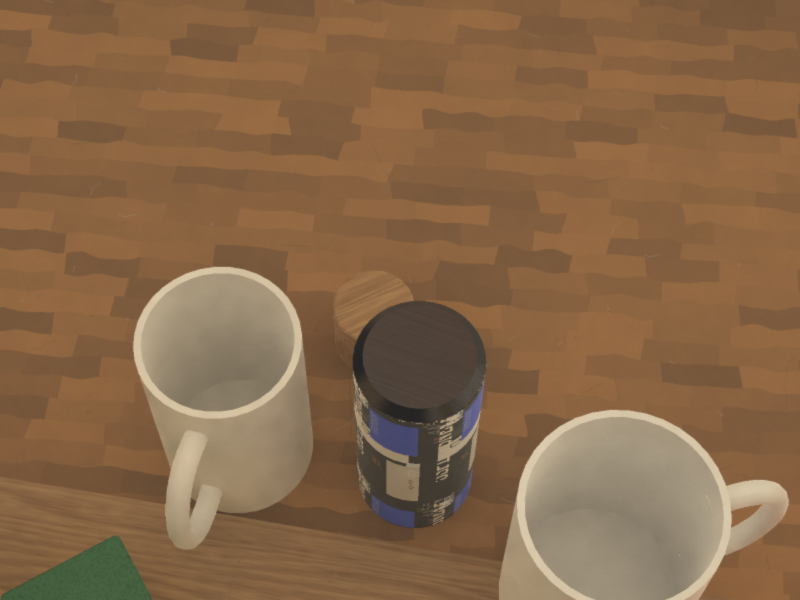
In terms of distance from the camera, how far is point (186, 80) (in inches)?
33.45

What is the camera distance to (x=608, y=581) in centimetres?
72.0

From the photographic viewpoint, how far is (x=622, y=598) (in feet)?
2.35

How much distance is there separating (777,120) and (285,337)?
1.011 feet

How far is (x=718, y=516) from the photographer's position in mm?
630

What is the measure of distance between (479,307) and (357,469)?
11.2 cm

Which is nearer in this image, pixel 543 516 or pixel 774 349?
pixel 543 516

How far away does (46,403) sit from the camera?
0.76m

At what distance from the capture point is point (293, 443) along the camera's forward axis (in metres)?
0.70

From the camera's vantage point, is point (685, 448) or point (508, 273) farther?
point (508, 273)

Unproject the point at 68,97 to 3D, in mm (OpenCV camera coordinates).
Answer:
(-175, -107, 844)

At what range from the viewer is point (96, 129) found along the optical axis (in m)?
0.83

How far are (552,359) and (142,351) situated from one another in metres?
0.22

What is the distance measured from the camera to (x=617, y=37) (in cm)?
86.5

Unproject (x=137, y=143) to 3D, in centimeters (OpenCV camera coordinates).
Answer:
(-13.7, -8.1, 83.1)

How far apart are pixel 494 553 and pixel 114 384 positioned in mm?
199

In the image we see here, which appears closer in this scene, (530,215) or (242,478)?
(242,478)

